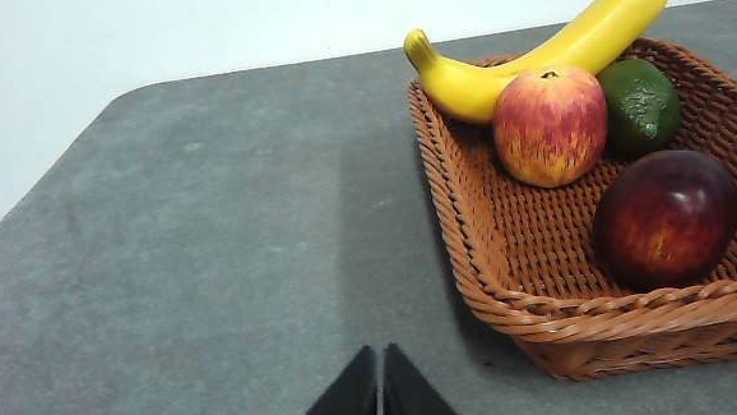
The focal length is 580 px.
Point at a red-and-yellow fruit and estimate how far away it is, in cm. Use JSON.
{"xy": [550, 125], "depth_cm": 34.2}
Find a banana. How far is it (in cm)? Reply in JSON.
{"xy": [562, 38], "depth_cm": 40.9}
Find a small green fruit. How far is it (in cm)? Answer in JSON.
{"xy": [640, 104], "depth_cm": 36.3}
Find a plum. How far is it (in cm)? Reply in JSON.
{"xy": [667, 218], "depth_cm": 25.7}
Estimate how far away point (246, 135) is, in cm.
54.1
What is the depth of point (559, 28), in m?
0.694
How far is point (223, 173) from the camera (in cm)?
48.1
